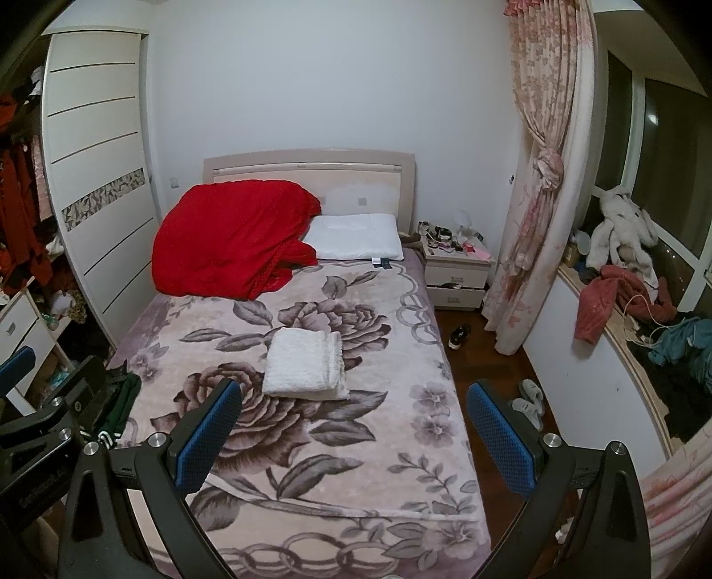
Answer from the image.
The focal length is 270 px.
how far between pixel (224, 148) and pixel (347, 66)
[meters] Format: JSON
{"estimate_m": 0.99}
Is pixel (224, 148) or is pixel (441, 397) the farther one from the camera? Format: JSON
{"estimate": "pixel (224, 148)"}
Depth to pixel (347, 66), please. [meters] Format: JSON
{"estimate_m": 1.23}
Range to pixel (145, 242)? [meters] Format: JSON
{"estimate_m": 1.61}
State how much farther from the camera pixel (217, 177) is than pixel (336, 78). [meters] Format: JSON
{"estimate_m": 0.37}
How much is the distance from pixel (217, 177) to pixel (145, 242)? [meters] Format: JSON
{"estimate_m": 0.73}
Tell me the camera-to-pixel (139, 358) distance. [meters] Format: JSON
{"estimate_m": 0.90}
